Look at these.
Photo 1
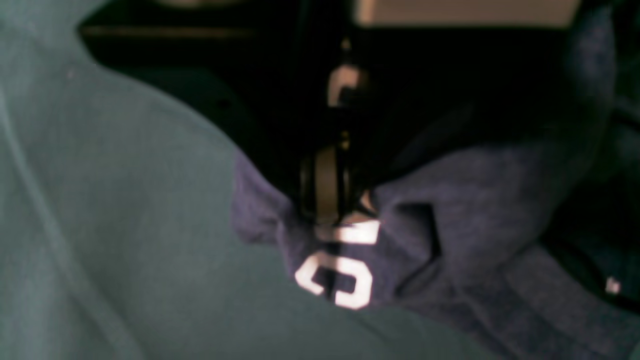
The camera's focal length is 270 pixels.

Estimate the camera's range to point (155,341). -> Its depth is about 13.4 cm.
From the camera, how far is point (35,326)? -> The camera is 12.3 cm from point (35,326).
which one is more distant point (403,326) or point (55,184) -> The more distant is point (403,326).
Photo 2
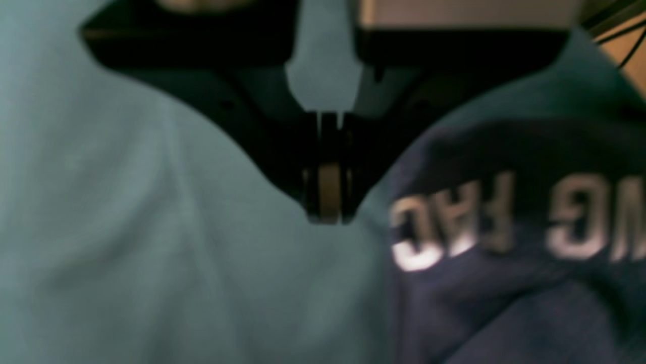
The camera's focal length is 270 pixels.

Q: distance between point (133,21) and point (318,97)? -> They're about 14.5 cm apart.
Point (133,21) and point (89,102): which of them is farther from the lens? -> Point (89,102) is further away.
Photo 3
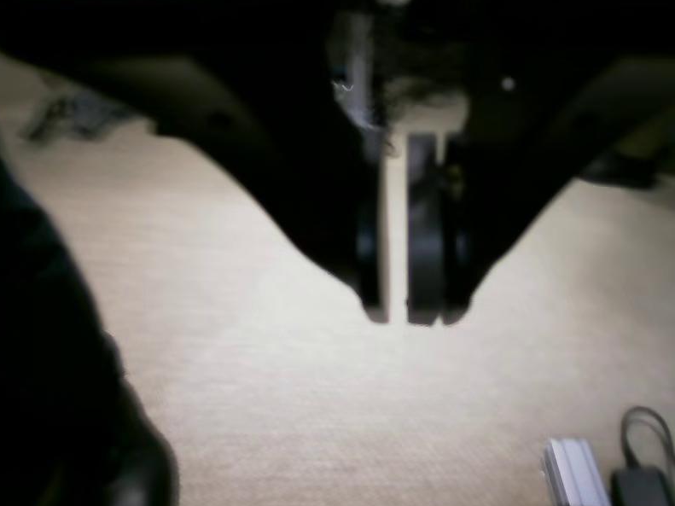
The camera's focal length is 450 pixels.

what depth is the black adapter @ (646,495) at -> Looks like 69.7 cm.
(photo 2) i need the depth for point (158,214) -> Point (158,214) sits about 19.1 cm away.
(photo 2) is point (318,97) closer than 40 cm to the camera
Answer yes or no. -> yes
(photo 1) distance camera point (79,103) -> 12.0 cm.
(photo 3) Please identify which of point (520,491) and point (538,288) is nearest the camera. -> Point (520,491) is closer to the camera.
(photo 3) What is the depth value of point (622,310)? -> Looks like 104.0 cm.
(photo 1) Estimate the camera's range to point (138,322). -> About 13.2 cm from the camera.
